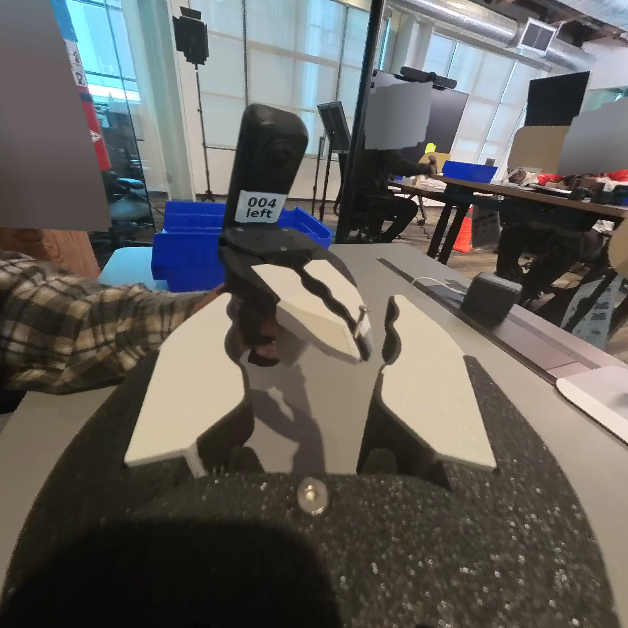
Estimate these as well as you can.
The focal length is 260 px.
The depth of point <541, 369> is 372 mm.
The camera is separated from point <498, 285> by 461 mm.
Of point <175, 218> and point <550, 570>, the camera is farther from point <175, 218>.
Point <589, 220> lies at roughly 1303 mm from the camera.
In camera coordinates, point <523, 221> has a depth of 2116 mm.
Point <129, 407> is at a depth of 69 mm.
